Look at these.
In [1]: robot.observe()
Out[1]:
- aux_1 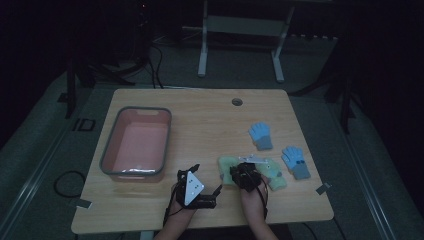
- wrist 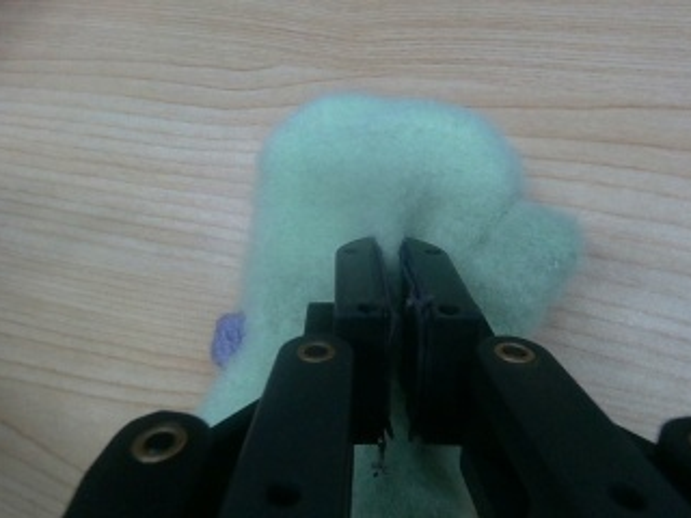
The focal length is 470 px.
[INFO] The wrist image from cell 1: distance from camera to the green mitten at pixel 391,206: 96 mm
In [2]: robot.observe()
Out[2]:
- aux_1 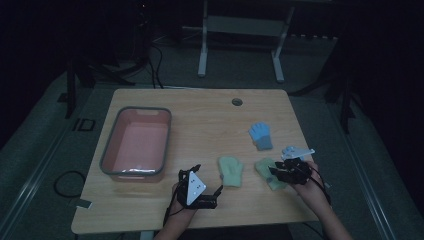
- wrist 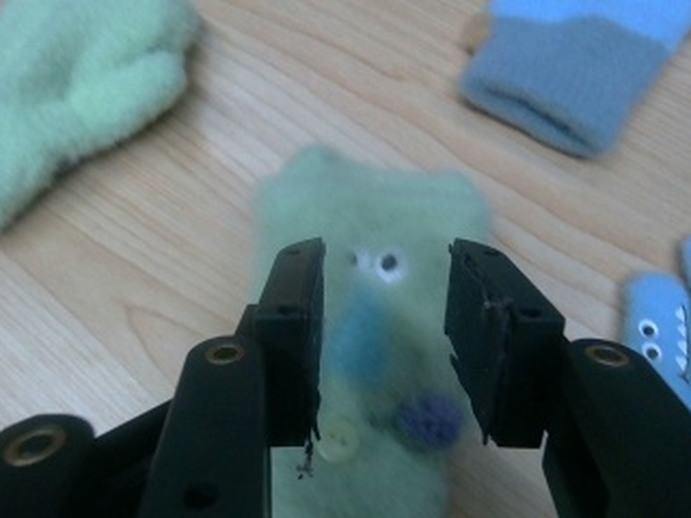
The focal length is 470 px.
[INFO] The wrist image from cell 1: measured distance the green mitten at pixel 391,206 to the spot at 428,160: 12 mm
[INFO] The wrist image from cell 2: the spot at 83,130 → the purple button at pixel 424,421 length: 138 mm
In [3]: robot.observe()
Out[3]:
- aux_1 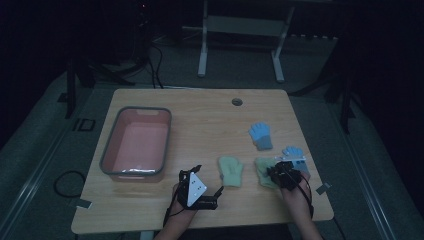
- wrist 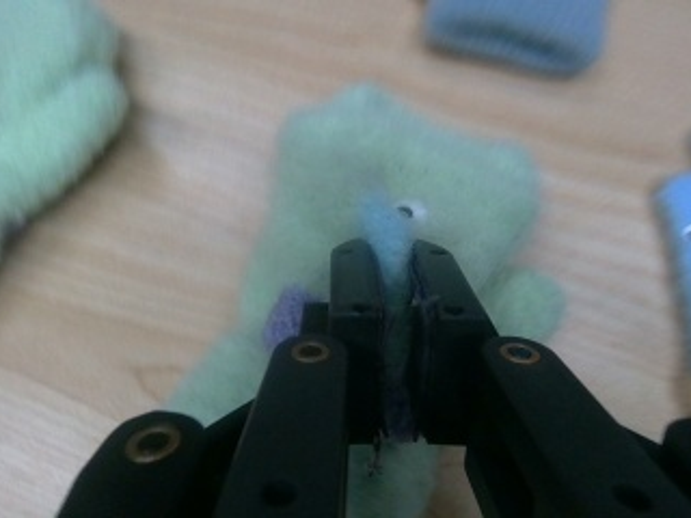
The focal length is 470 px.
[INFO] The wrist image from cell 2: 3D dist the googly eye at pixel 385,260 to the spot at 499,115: 81 mm
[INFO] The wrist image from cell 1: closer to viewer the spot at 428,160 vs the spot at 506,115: the spot at 428,160
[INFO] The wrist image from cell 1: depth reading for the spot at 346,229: 98 mm
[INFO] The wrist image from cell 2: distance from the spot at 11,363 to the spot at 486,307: 139 mm
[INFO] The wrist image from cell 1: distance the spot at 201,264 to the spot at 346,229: 58 mm
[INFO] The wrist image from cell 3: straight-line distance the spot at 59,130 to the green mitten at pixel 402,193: 95 mm
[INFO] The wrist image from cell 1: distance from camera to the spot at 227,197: 146 mm
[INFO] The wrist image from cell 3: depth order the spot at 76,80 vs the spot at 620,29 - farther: the spot at 620,29
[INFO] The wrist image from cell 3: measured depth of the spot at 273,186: 141 mm
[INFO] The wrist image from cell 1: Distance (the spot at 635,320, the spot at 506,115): 70 mm
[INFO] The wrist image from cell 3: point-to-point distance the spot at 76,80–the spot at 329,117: 73 mm
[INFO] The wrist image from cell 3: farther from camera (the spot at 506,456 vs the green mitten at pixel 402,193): the green mitten at pixel 402,193
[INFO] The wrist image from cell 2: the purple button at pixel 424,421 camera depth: 118 mm
